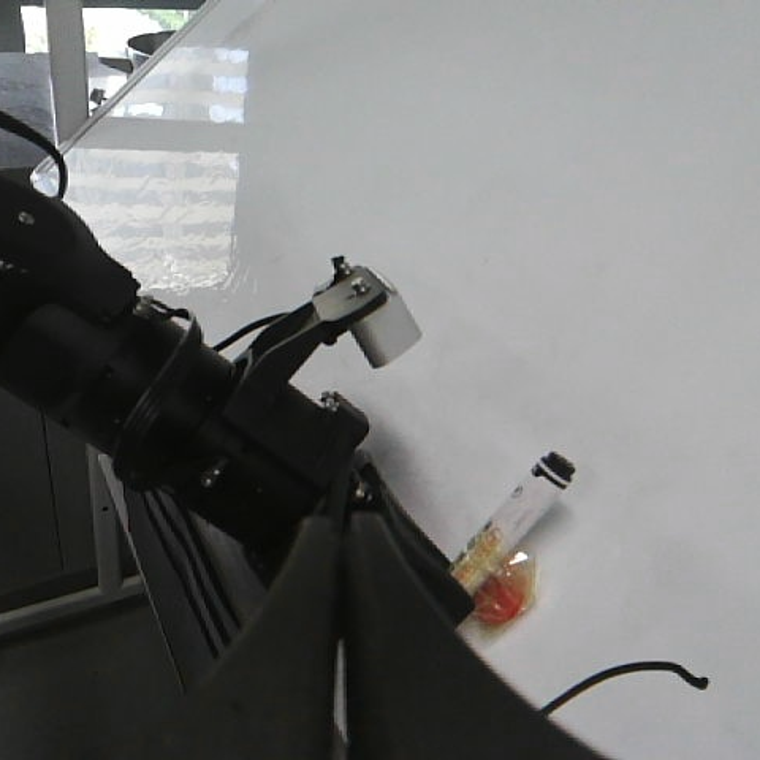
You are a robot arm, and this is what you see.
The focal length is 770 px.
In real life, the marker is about 7.1 centimeters long.
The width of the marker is 1.6 centimeters.
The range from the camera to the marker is 33.7 centimeters.
